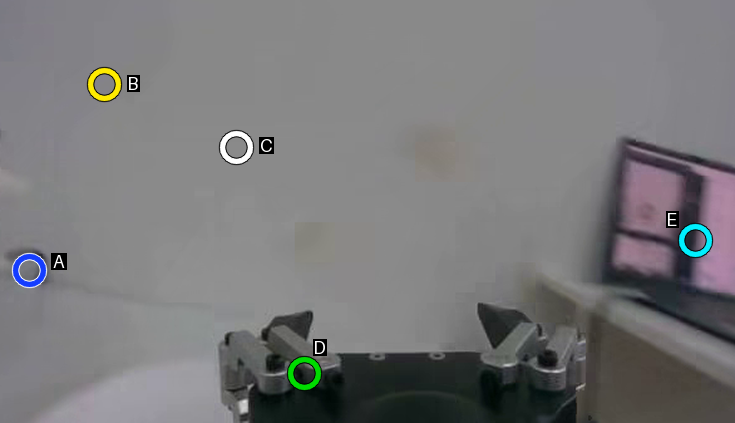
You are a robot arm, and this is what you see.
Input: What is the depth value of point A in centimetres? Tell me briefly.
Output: Around 59.6 cm.
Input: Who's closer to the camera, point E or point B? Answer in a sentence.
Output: Pretty sure it's point B.
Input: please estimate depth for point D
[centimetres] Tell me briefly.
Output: 14.7 cm, roughly.
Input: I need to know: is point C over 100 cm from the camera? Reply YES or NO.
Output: NO
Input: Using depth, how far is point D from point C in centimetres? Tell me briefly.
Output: Close to 53.1 cm.
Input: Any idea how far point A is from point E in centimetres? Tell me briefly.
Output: Straight line: 106.3 cm.
